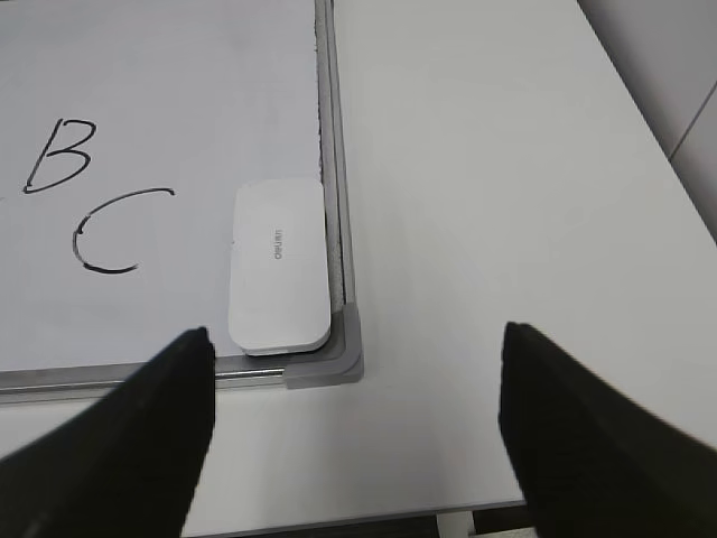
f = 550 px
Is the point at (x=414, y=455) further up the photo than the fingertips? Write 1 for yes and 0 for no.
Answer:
0
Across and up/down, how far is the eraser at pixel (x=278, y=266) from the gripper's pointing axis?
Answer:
left 45 millimetres and down 79 millimetres
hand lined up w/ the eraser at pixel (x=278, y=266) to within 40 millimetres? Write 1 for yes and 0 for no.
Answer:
0
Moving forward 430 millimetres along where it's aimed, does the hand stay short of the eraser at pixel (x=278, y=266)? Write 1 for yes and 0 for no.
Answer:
0
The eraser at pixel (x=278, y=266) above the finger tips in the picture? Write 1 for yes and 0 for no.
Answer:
1
